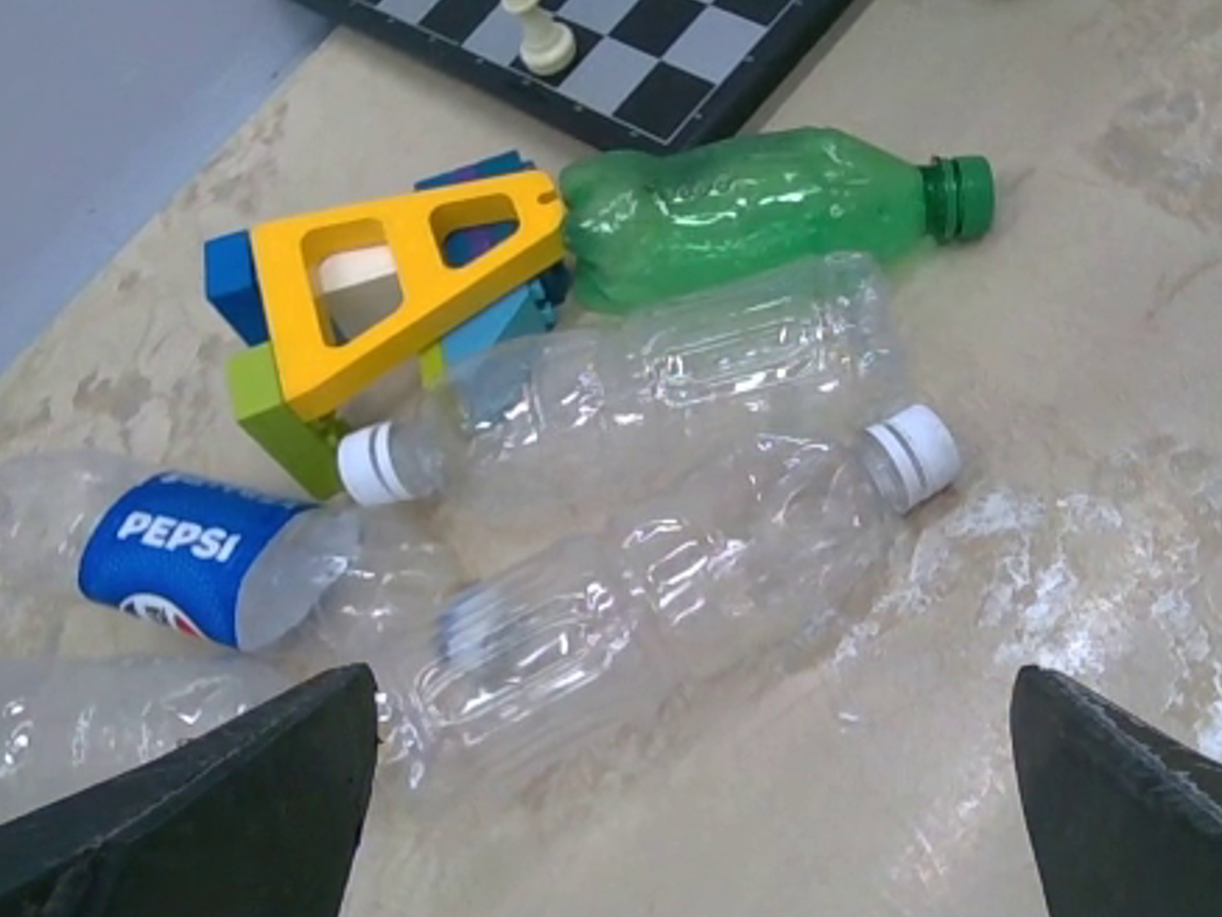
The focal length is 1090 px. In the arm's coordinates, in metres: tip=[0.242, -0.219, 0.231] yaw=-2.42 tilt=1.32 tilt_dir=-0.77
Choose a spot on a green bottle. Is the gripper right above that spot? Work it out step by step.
Green bottle: pixel (692, 222)
Going straight down, the gripper lands at: (923, 897)
Error right in the image ≈ -0.057 m
Error up in the image ≈ 0.227 m
Image right, in the arm's axes = (cos(yaw), sin(yaw)) = (cos(-2.42), sin(-2.42)) = (-0.751, -0.661)
Image up, in the arm's axes = (-sin(yaw), cos(yaw)) = (0.661, -0.751)
Move = error right * image right + error up * image up = -0.057 * (-0.751, -0.661) + 0.227 * (0.661, -0.751) = (0.193, -0.133) m
New position = tip + move = (0.242, -0.219) + (0.193, -0.133) = (0.435, -0.352) m
Distance to move = sqrt(0.193^2 + (-0.133)^2) = 0.234 m
Lined up (within 0.02 m)? 0.234 >= 0.02, so no
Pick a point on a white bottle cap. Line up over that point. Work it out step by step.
White bottle cap: pixel (915, 440)
Going straight down, the gripper lands at: (923, 897)
Error right in the image ≈ 0.013 m
Error up in the image ≈ 0.139 m
Image right, in the arm's axes = (cos(yaw), sin(yaw)) = (cos(-2.42), sin(-2.42)) = (-0.751, -0.661)
Image up, in the arm's axes = (-sin(yaw), cos(yaw)) = (0.661, -0.751)
Move = error right * image right + error up * image up = 0.013 * (-0.751, -0.661) + 0.139 * (0.661, -0.751) = (0.082, -0.113) m
New position = tip + move = (0.242, -0.219) + (0.082, -0.113) = (0.324, -0.332) m
Distance to move = sqrt(0.082^2 + (-0.113)^2) = 0.140 m
Already lined up (within 0.02 m)? 0.140 >= 0.02, so no
